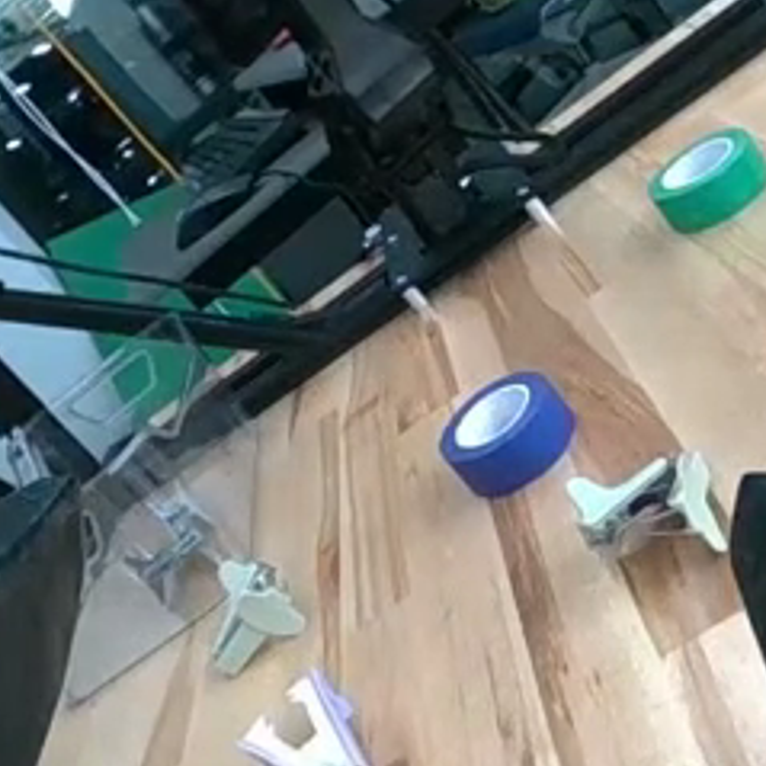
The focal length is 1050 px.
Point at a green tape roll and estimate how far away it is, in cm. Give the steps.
Position in the image: (709, 181)
Endpoints: (664, 217), (757, 148)
Span in the image = √((757 − 664)² + (217 − 148)²) = 116 px
True span ≈ 5.9 cm
Depth = focal length × true span ÷ span in the image = 1050 × 5.9 ÷ 116 = 53.4 cm
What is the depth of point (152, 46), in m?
3.588
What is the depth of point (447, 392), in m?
0.613
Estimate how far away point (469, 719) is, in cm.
38.2
